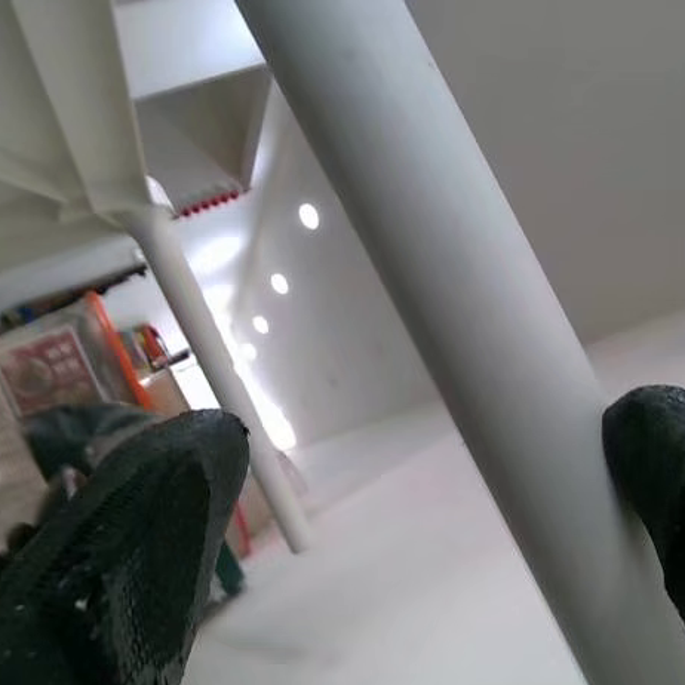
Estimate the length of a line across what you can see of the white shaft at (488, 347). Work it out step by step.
Actual size ≈ 2.3 cm
Endpoints: (433, 376), (561, 310)
Size in pixels = √((561 - 433)² + (376 - 310)²) = 144 px
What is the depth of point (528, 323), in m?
0.092
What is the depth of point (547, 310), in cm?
9.5
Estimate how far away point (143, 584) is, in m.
0.067
